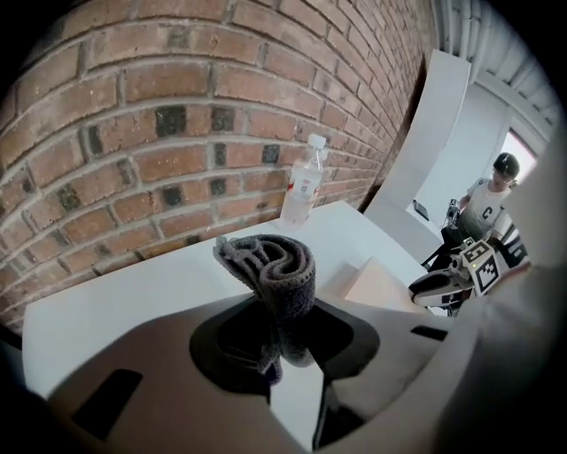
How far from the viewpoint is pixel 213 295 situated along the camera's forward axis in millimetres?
201

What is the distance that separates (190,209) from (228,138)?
5.79 inches

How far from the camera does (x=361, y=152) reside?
0.495 m

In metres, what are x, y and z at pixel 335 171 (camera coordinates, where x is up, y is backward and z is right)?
(0.208, -0.458, 0.197)

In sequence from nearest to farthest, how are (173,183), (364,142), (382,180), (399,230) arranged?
(173,183), (364,142), (399,230), (382,180)

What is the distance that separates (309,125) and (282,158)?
4.08 inches

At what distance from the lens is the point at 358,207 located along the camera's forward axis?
1017 mm

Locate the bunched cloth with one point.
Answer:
(270, 272)

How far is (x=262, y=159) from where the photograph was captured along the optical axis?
257 millimetres

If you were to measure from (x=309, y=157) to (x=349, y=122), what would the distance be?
267 mm

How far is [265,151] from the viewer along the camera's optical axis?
24.8cm

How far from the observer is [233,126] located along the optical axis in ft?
0.594

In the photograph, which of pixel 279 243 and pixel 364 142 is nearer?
pixel 279 243

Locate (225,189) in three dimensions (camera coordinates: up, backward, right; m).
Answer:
(0.076, -0.250, -0.113)

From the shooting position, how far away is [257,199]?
1.054 ft

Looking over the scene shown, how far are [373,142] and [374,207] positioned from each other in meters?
0.571

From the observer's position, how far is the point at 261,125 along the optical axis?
20.7 centimetres

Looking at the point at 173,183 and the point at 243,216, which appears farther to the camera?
the point at 243,216
